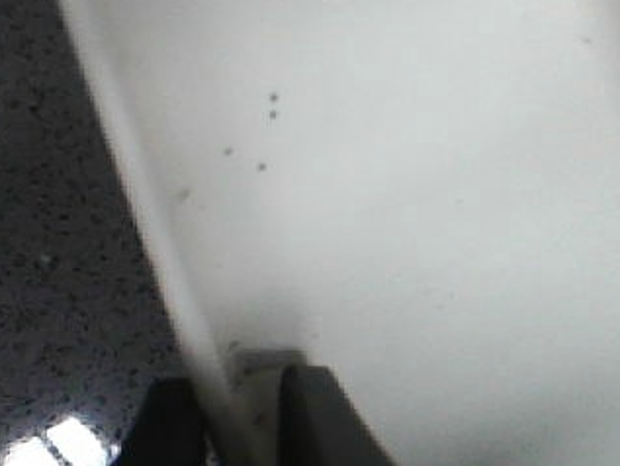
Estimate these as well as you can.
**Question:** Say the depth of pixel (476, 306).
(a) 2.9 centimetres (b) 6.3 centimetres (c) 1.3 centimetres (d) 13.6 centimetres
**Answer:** d

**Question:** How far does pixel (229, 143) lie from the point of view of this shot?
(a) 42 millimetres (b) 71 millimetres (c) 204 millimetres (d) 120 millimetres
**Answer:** d

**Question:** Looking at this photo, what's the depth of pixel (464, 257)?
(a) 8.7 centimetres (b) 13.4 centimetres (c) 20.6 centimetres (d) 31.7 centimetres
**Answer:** b

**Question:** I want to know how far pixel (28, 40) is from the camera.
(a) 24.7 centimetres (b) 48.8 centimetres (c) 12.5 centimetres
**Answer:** a

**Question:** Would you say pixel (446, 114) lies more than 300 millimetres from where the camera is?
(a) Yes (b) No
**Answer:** b

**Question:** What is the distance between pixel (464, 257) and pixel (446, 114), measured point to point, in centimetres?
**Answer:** 2.0 centimetres

